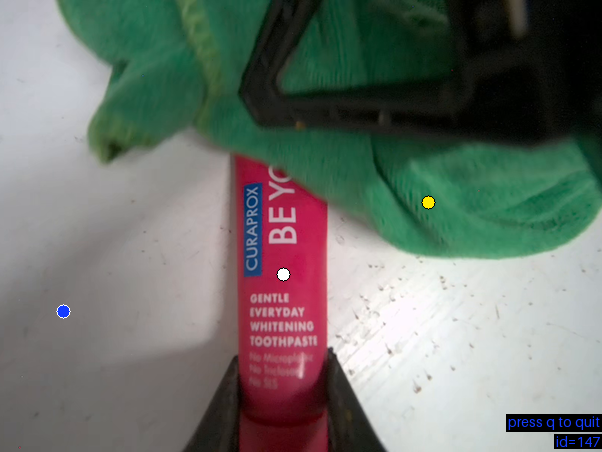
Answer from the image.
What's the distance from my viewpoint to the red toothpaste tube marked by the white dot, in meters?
0.083
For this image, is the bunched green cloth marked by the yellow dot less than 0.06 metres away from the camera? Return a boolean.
false
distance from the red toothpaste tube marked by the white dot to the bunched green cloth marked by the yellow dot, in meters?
0.051
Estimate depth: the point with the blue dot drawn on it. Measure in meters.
0.087
